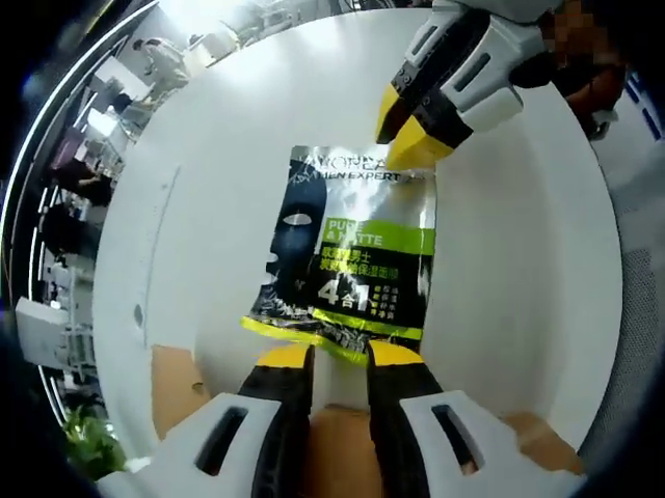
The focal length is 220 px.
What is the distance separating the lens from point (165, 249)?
221mm

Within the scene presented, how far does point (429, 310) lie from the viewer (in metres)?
0.13

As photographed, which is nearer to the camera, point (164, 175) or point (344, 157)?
point (344, 157)

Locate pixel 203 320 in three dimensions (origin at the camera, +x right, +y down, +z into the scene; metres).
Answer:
(-0.134, 0.071, 0.176)

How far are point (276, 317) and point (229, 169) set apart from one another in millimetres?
173

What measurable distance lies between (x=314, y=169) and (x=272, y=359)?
14.7 cm

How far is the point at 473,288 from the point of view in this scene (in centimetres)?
12.2

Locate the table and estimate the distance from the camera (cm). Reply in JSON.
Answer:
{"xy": [218, 156], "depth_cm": 22.9}

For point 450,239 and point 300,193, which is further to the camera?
point 300,193

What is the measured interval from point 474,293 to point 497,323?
2.8 cm

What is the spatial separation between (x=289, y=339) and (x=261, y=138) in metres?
0.20

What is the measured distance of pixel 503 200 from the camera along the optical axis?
12.7cm

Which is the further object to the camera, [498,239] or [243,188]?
[243,188]

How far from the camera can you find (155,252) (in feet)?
0.76

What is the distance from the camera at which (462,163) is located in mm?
142

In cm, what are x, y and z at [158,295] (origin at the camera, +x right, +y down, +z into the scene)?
(-23.8, 6.3, 20.9)

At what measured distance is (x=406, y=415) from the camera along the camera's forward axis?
0.169 ft

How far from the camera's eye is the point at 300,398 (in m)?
0.06

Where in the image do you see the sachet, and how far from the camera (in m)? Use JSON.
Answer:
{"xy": [348, 254], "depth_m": 0.148}
